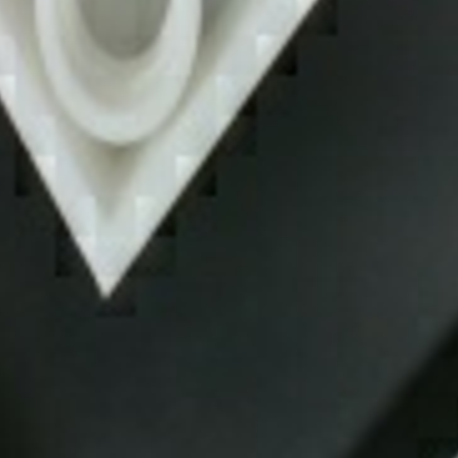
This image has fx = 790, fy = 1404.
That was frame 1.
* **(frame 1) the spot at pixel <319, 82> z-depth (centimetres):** 18.1
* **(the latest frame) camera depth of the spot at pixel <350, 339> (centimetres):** 19.4
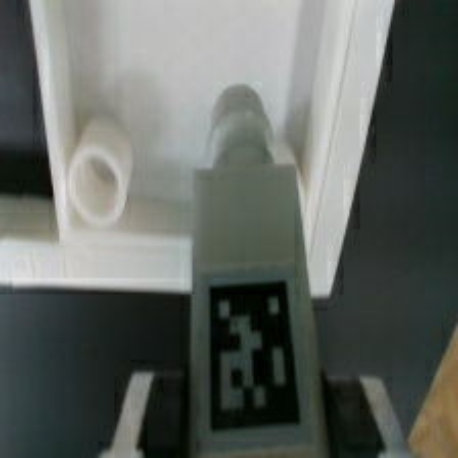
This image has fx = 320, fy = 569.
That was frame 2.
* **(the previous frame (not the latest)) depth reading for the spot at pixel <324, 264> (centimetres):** 19.0
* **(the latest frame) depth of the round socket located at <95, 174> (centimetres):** 21.6
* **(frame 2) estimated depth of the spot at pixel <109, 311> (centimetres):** 26.7
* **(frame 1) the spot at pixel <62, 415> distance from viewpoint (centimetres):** 19.3
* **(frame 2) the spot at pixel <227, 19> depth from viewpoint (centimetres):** 19.6
